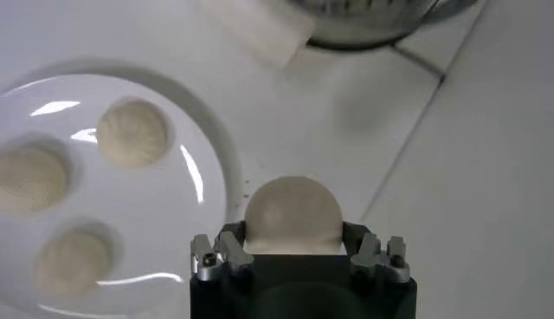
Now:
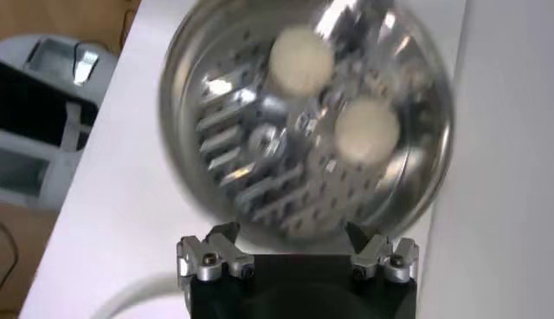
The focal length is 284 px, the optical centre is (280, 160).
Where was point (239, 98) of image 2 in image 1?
out of view
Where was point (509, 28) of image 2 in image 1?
out of view
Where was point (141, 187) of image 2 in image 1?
out of view
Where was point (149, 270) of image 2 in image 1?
[99, 54]
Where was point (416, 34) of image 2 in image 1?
out of view
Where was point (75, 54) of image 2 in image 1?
out of view
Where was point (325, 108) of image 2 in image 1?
out of view
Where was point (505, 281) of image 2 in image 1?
[459, 196]
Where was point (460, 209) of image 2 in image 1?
[449, 115]
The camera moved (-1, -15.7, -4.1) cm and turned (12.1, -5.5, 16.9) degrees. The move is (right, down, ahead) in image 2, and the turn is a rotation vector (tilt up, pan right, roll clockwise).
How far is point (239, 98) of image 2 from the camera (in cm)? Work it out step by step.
Same point in image 1: out of view, so can't triangulate
Estimated depth ≈ 34.0 cm
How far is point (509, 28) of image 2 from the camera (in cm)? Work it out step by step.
Same point in image 1: out of view, so can't triangulate
Estimated depth ≈ 58.2 cm
